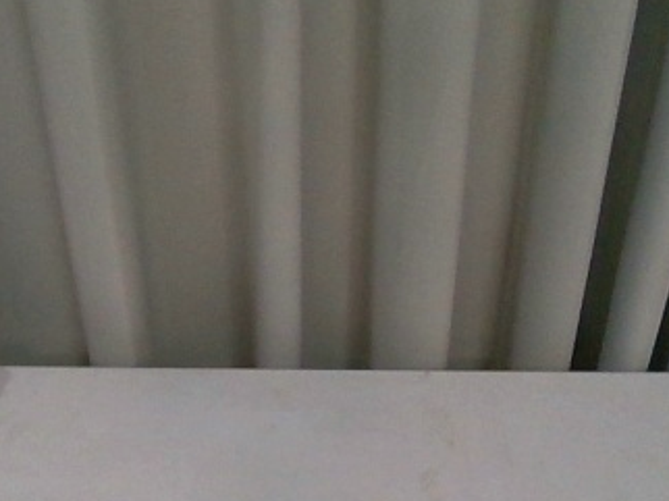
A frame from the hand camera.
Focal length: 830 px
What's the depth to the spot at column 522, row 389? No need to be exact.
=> 59 cm
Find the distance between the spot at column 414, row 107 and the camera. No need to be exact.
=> 56 cm
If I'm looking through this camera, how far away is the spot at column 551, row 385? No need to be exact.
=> 59 cm
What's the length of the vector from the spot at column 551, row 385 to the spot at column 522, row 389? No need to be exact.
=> 2 cm
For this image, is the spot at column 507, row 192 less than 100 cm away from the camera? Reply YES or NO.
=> YES
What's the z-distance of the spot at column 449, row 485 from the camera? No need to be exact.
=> 49 cm
